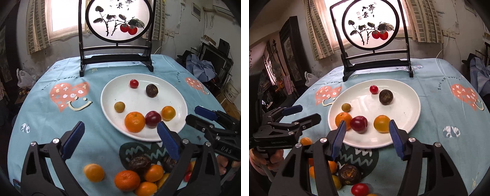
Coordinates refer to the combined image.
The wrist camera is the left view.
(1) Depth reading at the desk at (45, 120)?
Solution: I'd estimate 195 mm.
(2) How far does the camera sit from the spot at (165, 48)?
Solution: Estimated at 1024 mm.
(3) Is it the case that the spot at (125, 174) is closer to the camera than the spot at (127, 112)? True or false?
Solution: True.
